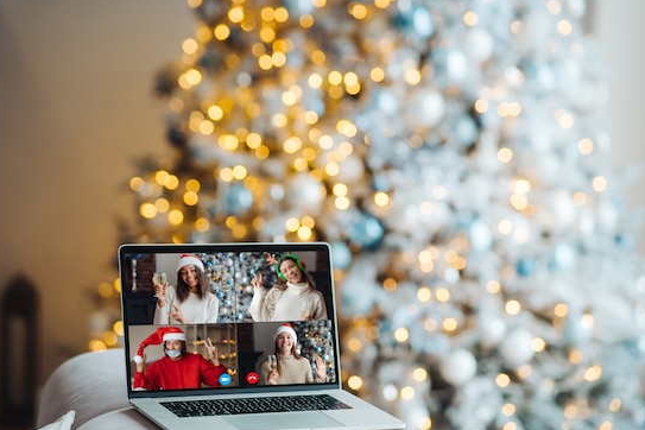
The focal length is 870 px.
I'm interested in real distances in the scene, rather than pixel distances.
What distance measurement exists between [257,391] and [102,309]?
1.79m

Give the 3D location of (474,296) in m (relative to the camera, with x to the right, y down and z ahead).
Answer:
(0.44, 0.24, 2.52)

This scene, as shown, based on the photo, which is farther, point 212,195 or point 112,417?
point 212,195

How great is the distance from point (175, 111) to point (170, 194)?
10.6 inches

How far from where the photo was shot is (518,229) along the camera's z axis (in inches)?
98.9

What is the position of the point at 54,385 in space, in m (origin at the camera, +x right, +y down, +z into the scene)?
(-0.43, 0.27, 1.41)

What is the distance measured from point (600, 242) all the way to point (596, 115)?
1.55ft

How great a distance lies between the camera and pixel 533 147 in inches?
101

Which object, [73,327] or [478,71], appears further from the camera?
[73,327]

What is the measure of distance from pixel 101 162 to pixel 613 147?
81.6 inches

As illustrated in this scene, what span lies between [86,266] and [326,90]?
157cm

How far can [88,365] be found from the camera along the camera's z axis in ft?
4.51

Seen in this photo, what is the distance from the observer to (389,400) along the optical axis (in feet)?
7.99

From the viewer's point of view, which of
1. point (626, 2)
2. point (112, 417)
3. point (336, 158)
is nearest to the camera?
point (112, 417)

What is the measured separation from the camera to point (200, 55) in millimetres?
2737

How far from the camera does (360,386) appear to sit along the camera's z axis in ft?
8.12

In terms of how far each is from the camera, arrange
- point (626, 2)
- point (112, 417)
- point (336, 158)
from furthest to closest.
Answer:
point (626, 2) → point (336, 158) → point (112, 417)

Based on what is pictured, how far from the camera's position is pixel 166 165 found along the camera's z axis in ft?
8.90

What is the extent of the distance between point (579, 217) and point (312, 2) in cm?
102

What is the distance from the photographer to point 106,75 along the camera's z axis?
3614mm

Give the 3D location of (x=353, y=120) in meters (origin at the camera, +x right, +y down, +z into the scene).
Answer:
(0.09, -0.27, 2.45)

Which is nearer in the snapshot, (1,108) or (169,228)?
(169,228)

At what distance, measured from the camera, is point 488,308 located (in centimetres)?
250
